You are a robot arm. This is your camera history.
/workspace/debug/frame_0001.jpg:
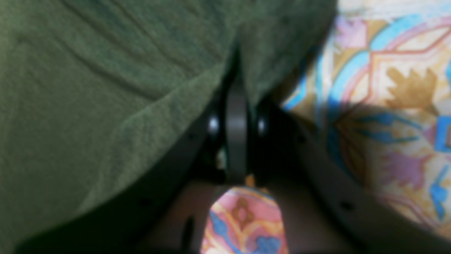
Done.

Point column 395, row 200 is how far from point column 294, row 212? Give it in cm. 5.2
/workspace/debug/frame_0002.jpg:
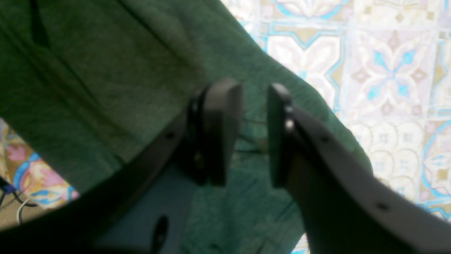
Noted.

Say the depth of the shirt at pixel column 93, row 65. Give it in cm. 18.1
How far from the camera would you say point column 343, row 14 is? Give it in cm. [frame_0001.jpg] 9.0
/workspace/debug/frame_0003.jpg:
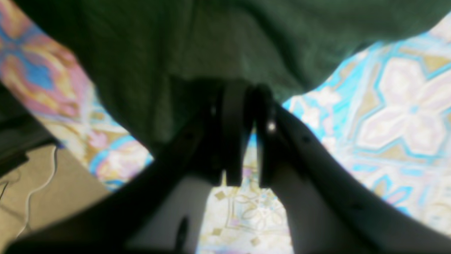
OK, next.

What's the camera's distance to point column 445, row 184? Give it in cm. 18.9
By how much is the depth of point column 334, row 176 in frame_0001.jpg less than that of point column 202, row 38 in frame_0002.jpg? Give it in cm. 12.3
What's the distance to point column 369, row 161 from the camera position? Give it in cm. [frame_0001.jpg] 9.8
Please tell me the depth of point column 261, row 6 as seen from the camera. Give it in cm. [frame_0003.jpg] 13.0
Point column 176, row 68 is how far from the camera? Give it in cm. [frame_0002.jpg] 19.0
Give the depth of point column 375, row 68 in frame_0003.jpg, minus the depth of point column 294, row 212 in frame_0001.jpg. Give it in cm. 8.0
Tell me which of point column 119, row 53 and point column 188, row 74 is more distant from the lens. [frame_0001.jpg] point column 119, row 53
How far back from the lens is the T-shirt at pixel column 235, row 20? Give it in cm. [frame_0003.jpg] 13.4
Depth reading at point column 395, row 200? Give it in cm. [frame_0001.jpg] 9.7
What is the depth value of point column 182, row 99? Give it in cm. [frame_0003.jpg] 14.7
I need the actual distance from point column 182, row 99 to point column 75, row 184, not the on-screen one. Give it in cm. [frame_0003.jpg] 106.3
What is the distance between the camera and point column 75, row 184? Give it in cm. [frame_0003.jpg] 101.7
